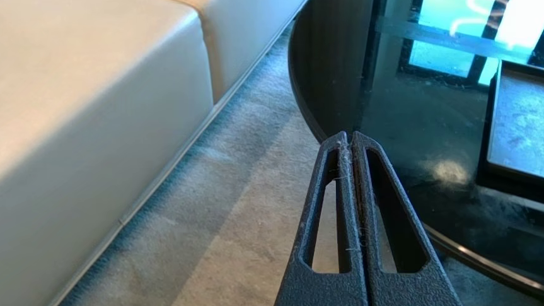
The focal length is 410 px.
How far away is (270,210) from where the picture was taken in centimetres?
100.6

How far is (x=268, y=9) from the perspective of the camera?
46.58 inches

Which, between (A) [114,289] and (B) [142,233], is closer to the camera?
(A) [114,289]

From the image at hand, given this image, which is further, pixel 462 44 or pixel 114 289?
pixel 114 289

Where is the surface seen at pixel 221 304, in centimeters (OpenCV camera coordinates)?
(-10.2, 30.9, 84.3)

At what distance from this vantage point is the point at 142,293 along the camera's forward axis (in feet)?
2.85

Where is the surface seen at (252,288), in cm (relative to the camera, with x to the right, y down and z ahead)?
(-4.1, 28.4, 86.4)

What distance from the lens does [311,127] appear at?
56.8 centimetres

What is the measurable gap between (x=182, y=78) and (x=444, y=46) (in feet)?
1.71

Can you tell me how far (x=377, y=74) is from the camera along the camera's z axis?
2.104 ft

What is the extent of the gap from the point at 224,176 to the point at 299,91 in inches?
20.72

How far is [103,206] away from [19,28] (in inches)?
13.86

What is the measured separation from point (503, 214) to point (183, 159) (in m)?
0.86

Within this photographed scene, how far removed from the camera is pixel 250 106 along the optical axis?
128.1 cm

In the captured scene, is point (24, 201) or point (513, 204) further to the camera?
point (24, 201)

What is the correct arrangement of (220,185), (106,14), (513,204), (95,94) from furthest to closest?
(220,185), (106,14), (95,94), (513,204)

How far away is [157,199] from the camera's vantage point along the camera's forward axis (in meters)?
1.05

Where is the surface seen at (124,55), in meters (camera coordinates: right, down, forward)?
(-0.249, -0.165, 0.740)

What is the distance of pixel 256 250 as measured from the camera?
3.042 ft

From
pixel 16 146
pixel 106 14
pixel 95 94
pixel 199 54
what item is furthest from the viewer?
pixel 199 54

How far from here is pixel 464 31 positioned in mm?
730

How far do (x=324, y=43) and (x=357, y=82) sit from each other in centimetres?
11.9

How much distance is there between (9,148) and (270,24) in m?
0.82
